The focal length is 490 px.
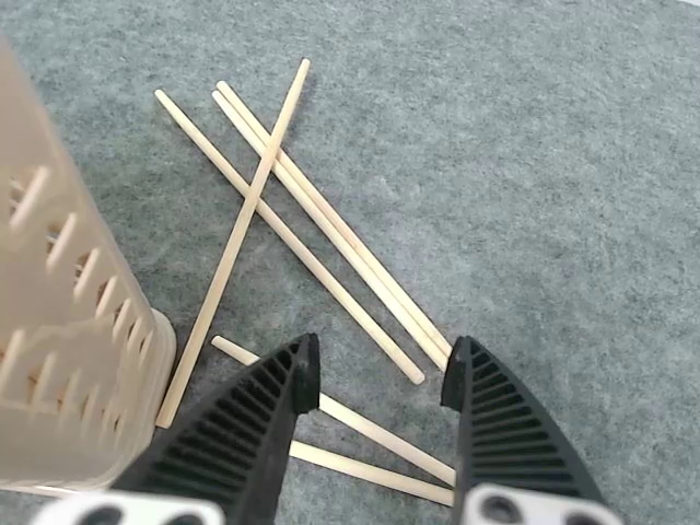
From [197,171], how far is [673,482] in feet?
0.856

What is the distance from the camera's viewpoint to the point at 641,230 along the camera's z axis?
0.873 ft

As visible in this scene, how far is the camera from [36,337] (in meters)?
0.106

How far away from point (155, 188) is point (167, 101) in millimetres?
55

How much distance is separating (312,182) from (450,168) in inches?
3.03

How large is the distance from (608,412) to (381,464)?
106mm

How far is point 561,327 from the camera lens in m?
0.236

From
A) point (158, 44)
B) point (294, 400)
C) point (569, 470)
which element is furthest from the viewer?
point (158, 44)

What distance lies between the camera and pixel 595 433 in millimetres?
216

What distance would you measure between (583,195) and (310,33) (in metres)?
0.190

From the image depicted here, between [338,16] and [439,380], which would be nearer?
[439,380]

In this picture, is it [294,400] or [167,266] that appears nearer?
[294,400]

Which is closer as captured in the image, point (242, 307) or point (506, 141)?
point (242, 307)

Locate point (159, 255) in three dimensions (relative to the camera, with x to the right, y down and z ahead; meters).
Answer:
(-0.092, -0.004, 0.228)

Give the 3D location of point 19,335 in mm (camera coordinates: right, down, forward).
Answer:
(-68, 14, 99)

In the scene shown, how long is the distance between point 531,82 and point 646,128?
75 mm

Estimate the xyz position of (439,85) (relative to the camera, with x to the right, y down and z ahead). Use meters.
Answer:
(0.049, -0.108, 0.302)

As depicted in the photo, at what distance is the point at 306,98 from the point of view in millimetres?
284

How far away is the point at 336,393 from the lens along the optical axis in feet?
0.681

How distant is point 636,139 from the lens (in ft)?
0.973

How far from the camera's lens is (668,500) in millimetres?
206

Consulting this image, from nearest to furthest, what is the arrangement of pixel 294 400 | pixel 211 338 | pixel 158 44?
pixel 294 400 < pixel 211 338 < pixel 158 44

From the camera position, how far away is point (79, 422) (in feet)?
0.431
